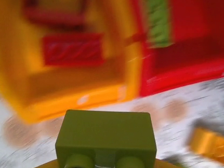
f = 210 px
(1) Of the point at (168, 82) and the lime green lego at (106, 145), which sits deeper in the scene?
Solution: The point at (168, 82)
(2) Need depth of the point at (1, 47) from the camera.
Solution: About 176 millimeters
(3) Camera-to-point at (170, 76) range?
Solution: About 214 millimeters
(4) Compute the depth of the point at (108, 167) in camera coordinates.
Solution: About 67 millimeters
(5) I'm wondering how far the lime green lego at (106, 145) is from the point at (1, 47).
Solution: About 153 millimeters
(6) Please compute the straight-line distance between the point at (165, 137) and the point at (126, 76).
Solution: About 115 millimeters
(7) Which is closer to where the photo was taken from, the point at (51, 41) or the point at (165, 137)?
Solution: The point at (51, 41)
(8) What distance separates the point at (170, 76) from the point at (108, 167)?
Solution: About 162 millimeters
